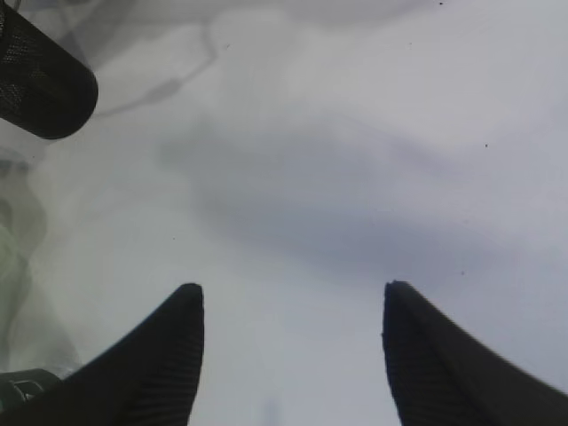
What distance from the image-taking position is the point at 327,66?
35.4 centimetres

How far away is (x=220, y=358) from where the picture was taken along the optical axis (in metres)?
0.313

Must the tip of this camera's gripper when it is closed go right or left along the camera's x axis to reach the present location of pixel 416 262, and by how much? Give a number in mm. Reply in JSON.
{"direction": "right", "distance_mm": 87}

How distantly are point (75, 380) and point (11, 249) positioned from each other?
1.204ft

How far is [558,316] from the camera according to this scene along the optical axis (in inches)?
10.54

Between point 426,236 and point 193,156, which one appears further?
point 193,156

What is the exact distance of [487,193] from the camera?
0.973 feet

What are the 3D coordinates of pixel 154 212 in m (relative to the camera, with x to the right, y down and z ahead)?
(-0.106, 0.012, 0.359)

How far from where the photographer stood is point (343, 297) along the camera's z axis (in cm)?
30.2

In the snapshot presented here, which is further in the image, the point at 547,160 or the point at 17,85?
the point at 17,85

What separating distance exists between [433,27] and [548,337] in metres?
0.233

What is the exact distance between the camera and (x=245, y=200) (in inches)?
13.43

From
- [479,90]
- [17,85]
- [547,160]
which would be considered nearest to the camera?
[547,160]

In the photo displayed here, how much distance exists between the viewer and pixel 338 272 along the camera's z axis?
0.307 metres

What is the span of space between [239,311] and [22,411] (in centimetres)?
25.9

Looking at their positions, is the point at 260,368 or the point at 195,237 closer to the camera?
the point at 260,368

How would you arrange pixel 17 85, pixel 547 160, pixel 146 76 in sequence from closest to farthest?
pixel 547 160, pixel 17 85, pixel 146 76

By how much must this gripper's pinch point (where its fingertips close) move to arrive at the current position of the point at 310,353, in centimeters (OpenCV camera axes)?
(1.5, 7.4, 17.8)

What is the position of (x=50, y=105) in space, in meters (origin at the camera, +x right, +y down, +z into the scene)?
(-0.200, -0.080, 0.375)

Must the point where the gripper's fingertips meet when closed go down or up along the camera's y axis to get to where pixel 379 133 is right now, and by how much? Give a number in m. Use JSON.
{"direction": "up", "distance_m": 0.080}

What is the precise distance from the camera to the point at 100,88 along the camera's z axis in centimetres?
41.0

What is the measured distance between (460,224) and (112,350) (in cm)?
26.0

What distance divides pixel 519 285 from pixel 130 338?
10.30 inches

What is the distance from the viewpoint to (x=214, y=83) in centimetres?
37.8

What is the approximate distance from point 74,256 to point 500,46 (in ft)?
1.222

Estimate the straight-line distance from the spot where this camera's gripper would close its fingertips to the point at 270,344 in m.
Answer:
0.200

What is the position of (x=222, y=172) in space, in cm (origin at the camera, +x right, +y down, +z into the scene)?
(-5.0, -2.1, 35.3)
